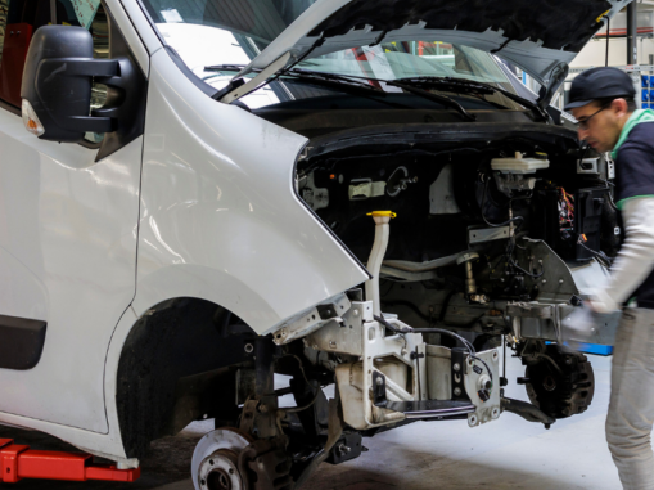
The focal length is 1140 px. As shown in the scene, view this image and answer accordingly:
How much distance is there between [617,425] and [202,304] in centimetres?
136

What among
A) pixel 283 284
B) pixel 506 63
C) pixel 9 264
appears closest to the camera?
pixel 283 284

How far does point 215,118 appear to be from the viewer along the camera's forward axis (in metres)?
3.26

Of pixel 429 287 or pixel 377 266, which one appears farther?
pixel 429 287

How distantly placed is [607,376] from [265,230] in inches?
157

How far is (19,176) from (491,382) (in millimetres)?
1640

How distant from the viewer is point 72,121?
3228 mm

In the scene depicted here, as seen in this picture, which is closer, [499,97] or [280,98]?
[280,98]

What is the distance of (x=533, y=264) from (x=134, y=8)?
5.54 feet

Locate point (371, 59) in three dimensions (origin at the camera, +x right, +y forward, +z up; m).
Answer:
(0.16, 3.96, 0.65)

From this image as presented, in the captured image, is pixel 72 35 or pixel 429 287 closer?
pixel 72 35

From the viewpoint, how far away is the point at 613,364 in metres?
3.69

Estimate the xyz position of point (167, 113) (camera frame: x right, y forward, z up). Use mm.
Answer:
(-471, 3329, 387)

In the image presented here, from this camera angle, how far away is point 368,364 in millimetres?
3215

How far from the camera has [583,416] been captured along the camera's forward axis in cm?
571

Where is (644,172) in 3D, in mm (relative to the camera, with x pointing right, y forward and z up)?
(960, 3474, 220)

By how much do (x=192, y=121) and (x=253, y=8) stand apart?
0.68 m

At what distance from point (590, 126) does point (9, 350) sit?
6.68ft

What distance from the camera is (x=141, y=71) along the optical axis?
133 inches

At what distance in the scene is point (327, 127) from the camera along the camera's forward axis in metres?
3.27

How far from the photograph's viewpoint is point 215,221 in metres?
3.23

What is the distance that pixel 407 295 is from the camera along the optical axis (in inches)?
165

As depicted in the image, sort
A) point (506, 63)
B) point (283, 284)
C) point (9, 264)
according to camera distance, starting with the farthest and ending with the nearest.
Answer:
1. point (506, 63)
2. point (9, 264)
3. point (283, 284)
